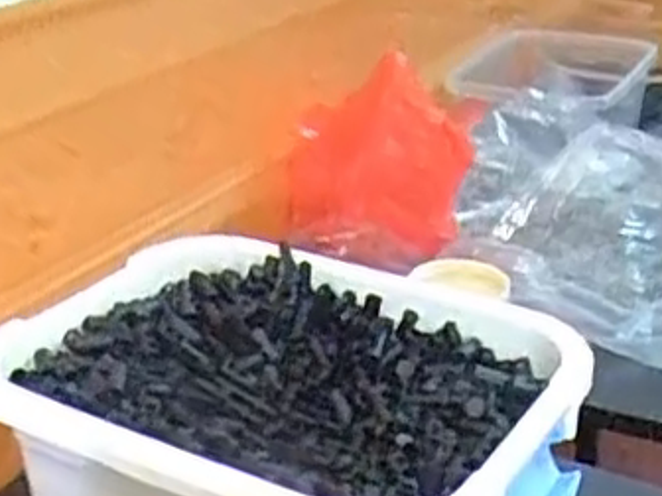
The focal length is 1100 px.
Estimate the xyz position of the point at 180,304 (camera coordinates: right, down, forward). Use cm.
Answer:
(-7.6, 2.9, 55.8)

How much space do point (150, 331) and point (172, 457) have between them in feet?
0.410

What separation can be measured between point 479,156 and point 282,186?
0.645ft

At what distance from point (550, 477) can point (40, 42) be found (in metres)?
0.336

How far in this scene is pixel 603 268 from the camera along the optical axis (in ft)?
2.673

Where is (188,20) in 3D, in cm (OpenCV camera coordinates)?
(-9.0, -14.3, 69.2)

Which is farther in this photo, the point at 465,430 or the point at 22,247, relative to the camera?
the point at 22,247

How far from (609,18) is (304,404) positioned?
2137 millimetres

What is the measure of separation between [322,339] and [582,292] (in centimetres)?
28.5

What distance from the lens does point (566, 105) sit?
93.8cm

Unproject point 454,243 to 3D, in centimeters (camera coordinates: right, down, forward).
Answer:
(9.1, -0.4, 80.9)

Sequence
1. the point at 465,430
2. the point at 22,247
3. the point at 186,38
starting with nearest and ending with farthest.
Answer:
the point at 465,430 → the point at 22,247 → the point at 186,38

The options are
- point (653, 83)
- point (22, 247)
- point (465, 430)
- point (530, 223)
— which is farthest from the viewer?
point (653, 83)

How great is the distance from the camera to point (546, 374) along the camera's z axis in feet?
1.682

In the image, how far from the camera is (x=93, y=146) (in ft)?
2.077

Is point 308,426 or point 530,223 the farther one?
point 530,223

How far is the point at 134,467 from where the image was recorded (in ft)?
1.407

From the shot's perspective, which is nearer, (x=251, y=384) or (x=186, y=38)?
(x=251, y=384)

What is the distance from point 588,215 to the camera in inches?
34.74

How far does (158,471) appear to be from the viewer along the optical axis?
16.58 inches

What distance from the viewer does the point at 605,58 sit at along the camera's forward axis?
1233mm

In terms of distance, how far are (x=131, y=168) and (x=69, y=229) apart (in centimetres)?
6.2

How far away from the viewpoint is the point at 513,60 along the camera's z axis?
45.62 inches
